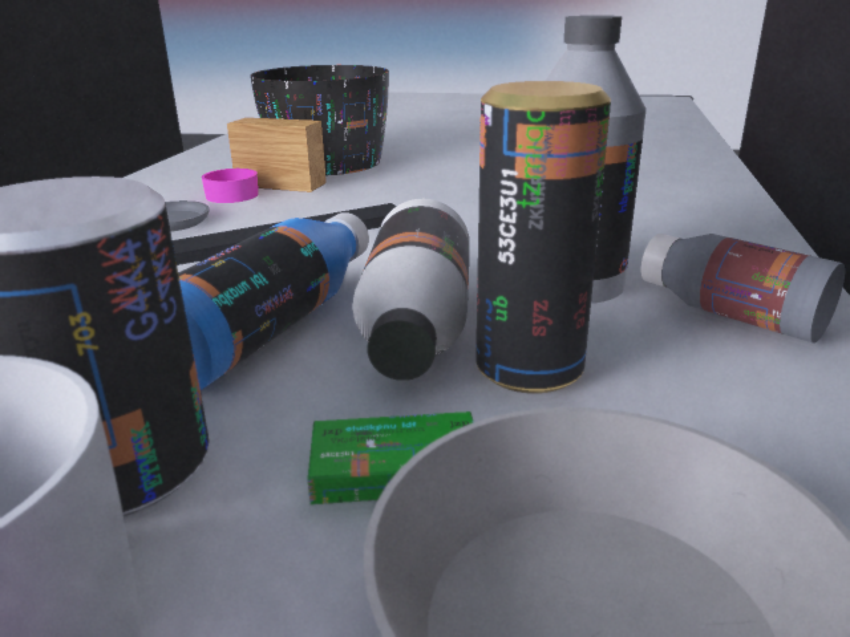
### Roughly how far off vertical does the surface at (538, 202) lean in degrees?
0 deg

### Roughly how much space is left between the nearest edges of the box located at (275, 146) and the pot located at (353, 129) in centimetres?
1.3 cm

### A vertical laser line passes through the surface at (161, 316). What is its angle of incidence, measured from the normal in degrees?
90 deg

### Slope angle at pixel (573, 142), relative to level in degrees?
90 deg

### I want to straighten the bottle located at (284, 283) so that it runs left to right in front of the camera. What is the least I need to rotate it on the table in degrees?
65 deg

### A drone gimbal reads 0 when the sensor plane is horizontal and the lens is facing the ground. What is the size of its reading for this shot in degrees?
64 deg

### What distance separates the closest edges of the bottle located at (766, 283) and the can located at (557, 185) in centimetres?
8.3 cm

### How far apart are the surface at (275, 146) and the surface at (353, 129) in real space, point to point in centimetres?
8.6 cm

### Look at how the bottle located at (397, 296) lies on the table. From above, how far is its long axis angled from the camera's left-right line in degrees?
86 deg

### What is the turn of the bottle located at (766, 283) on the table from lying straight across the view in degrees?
45 deg

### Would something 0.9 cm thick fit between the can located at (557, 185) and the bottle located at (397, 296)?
nope

